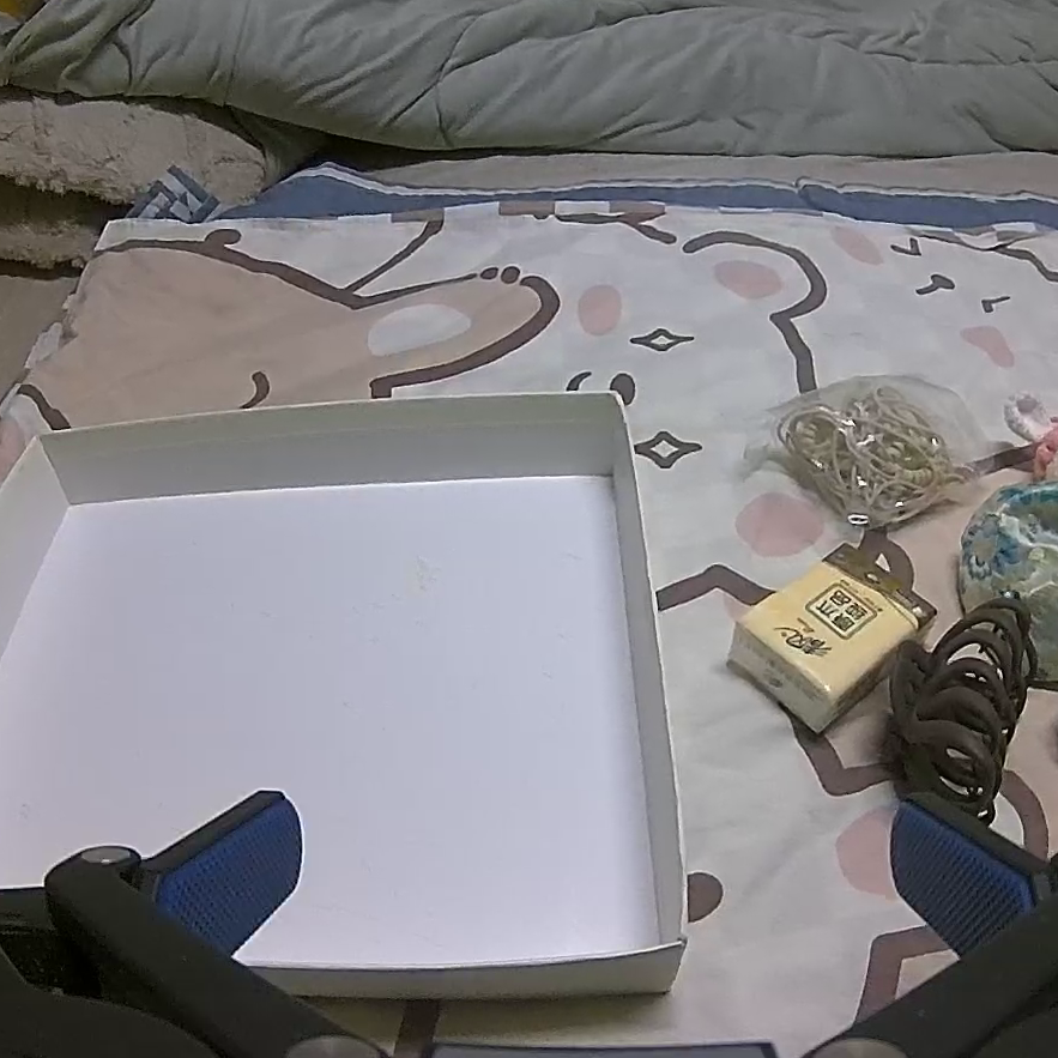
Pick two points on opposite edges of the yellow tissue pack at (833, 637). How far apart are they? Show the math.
Real size ≈ 5.4 cm
Opposite edges: (781, 588), (876, 678)
Size in pixels = sqrt((876 - 781)^2 + (678 - 588)^2) = 131 px
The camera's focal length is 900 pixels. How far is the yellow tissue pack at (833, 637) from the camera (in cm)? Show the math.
Distance from the camera = focal length * real size / size in pixels = 900 * 5.4 / 131 = 37.1 cm
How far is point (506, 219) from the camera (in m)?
0.598
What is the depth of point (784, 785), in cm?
33.4
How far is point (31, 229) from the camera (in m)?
0.614
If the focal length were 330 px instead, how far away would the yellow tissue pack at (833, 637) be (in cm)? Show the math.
Distance from the camera = focal length * real size / size in pixels = 330 * 5.4 / 131 = 13.6 cm
